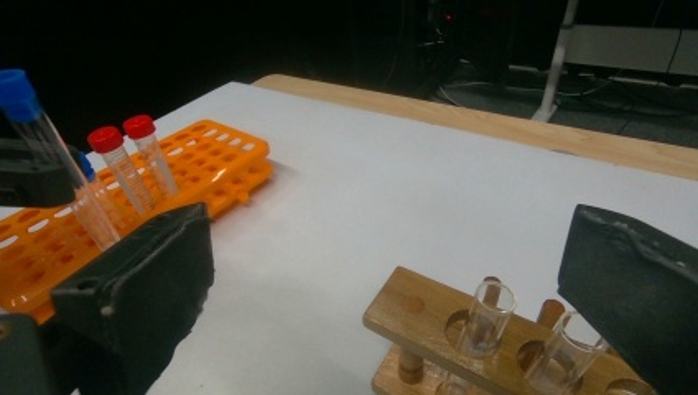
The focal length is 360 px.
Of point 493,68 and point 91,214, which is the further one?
point 493,68

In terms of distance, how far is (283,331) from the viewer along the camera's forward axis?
10.13 inches

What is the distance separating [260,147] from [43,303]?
0.704 feet

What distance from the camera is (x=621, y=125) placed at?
59.00 inches

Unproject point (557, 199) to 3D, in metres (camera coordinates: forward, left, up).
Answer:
(0.329, -0.193, -0.003)

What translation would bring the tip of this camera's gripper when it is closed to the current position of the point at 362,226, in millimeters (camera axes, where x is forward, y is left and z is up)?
(219, -5, -21)

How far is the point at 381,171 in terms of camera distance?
392 mm

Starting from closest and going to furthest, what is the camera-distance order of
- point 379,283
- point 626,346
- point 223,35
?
point 626,346
point 379,283
point 223,35

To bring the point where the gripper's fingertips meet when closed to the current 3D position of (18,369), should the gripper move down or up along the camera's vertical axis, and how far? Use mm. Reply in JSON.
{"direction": "down", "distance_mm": 16}

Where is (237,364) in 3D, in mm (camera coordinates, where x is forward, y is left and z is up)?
(242, 75, -114)

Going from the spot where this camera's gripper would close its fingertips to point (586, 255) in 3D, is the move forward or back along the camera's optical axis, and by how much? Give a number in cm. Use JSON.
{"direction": "back", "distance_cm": 3.6}

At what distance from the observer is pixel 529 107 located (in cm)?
169.7

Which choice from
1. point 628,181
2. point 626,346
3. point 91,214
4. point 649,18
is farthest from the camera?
point 649,18

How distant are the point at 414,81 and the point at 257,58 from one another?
0.720m

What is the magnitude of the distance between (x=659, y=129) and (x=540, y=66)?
70.0 cm

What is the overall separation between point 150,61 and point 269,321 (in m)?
1.131

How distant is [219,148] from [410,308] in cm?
28.8

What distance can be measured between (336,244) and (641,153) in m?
0.360

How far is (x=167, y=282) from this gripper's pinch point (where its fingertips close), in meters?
0.063

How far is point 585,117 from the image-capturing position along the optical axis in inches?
61.85

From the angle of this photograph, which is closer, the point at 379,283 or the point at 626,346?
the point at 626,346

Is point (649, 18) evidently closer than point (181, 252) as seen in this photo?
No

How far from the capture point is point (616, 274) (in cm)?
7.0

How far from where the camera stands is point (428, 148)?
41.8 centimetres

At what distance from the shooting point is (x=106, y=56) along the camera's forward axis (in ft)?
3.229

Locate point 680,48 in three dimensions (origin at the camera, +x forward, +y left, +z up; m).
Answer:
(1.272, -1.186, 0.530)

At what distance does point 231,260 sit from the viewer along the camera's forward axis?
1.035 ft
